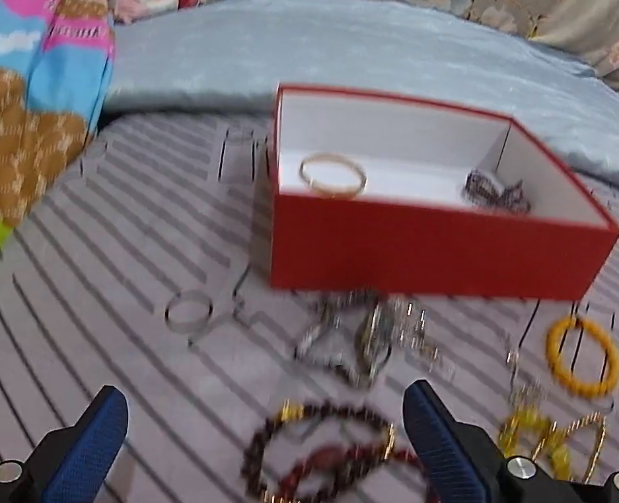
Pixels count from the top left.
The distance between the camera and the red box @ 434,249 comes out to 21.2 cm.
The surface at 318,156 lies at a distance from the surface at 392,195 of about 7.7 cm.
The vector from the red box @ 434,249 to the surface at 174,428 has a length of 15.7 cm.
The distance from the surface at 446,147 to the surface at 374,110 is 8.0 cm.
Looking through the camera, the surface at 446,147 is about 36.6 cm away.
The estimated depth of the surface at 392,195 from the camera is 32.2 cm.
